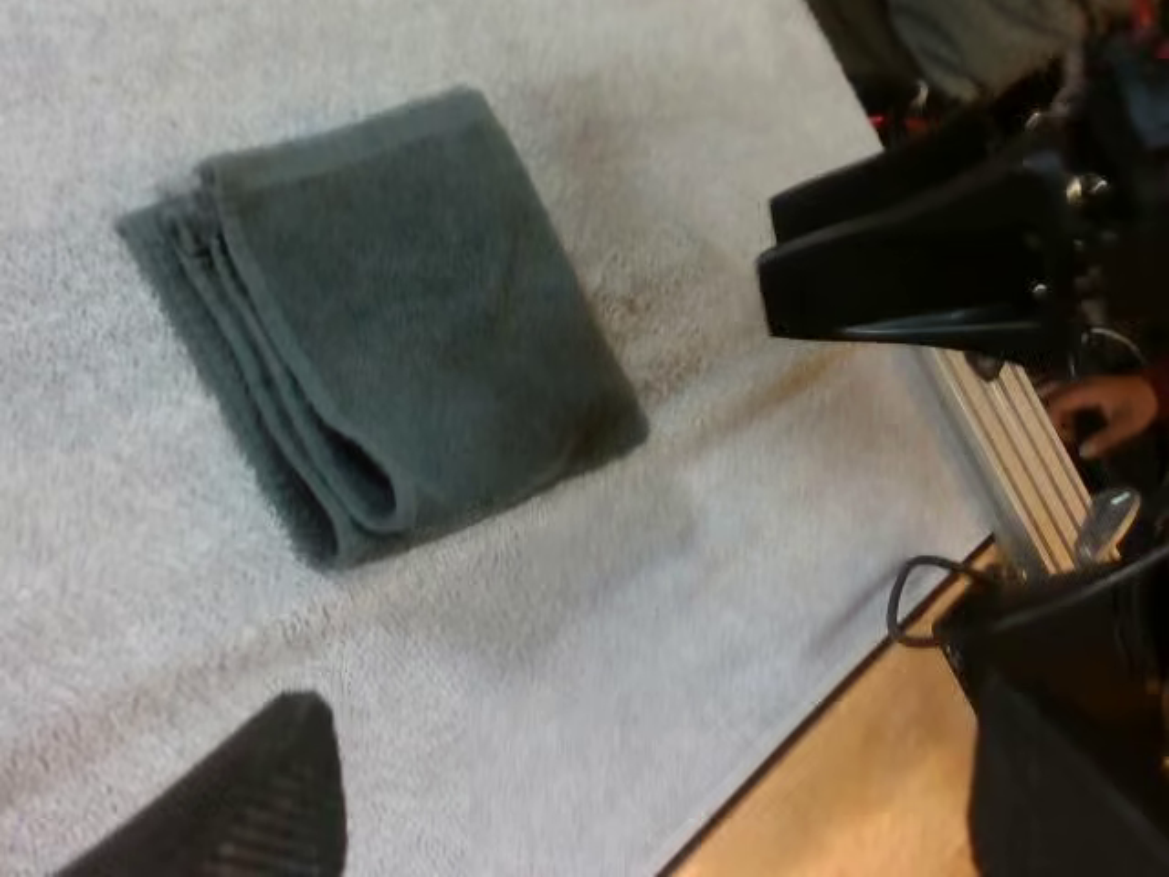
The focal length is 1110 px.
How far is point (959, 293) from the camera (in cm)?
26.2
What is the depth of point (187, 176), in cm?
37.0
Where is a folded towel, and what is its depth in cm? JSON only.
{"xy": [395, 320], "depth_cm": 39.8}
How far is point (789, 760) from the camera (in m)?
0.44
